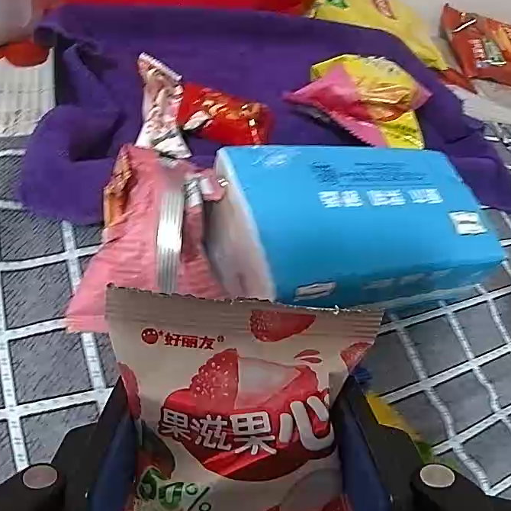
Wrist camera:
[request] If you crop this photo from the bottom edge upward, is the red candy wrapper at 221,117 the last of the two to be cut away, compared with the strawberry gummy packet at 234,386?
[reply] Yes
[request] Of the red candy wrapper and the strawberry gummy packet at 234,386, is the strawberry gummy packet at 234,386 the one that isn't nearer the camera?
[reply] No
